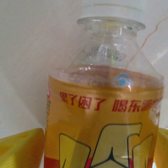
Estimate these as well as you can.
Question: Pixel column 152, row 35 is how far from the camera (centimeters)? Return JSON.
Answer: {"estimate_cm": 9.3}

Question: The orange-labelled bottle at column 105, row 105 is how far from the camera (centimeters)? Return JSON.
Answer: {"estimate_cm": 6.0}

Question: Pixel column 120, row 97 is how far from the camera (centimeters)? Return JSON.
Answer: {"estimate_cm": 6.0}

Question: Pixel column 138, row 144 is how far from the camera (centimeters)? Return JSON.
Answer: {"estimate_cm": 6.3}

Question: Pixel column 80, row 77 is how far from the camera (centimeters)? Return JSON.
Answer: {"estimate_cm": 6.7}

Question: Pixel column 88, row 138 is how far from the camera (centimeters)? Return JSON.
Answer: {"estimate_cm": 6.2}

